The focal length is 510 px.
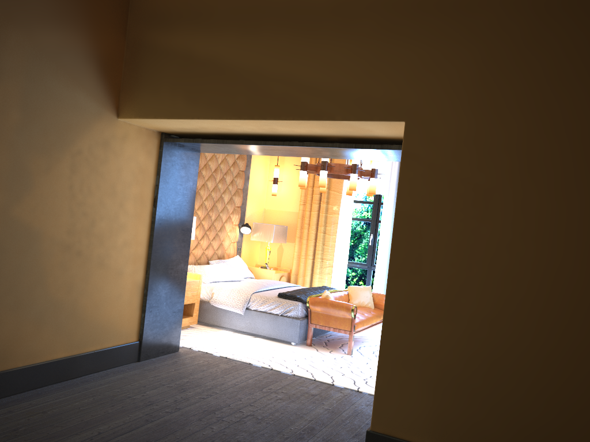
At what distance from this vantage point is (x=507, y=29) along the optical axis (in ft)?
9.94

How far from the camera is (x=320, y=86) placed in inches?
140

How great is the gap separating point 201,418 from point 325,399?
3.89ft

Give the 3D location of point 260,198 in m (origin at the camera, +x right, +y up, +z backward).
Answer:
(-0.61, 0.58, -9.07)

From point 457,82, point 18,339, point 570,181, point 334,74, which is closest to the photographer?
point 570,181

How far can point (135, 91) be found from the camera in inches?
169

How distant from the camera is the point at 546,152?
2.92 m

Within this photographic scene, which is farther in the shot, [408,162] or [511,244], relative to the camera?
[408,162]

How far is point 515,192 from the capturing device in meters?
2.98

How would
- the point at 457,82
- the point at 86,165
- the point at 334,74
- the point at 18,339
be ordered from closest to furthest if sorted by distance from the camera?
the point at 457,82
the point at 334,74
the point at 18,339
the point at 86,165

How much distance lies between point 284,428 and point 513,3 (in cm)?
315

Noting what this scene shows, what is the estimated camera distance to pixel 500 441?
117 inches

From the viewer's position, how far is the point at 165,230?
16.4 ft

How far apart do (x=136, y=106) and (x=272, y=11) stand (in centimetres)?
140

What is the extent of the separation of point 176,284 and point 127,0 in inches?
105

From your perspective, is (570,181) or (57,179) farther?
(57,179)

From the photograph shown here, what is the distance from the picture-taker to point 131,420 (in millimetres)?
3509

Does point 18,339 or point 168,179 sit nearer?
point 18,339

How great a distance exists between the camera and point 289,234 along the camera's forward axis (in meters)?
8.98

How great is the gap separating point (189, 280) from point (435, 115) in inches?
160

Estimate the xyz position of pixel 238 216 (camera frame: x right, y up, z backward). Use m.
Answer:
(-0.91, 0.25, -8.27)

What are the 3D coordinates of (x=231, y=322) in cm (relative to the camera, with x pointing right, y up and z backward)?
(-81, -116, -652)

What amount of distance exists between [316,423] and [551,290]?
6.37 feet
